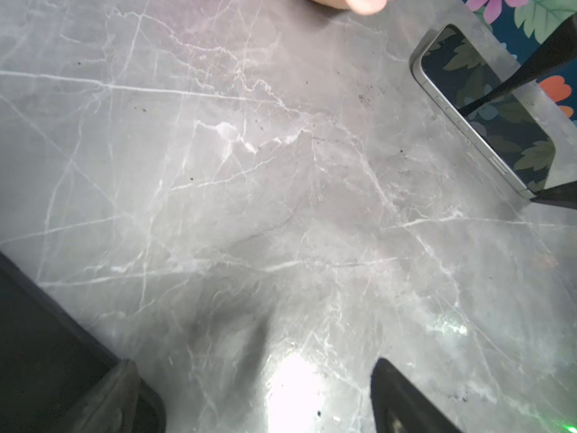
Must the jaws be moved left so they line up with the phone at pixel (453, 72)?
no

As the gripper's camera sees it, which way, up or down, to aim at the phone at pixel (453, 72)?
up

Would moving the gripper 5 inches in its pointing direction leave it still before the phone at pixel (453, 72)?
yes

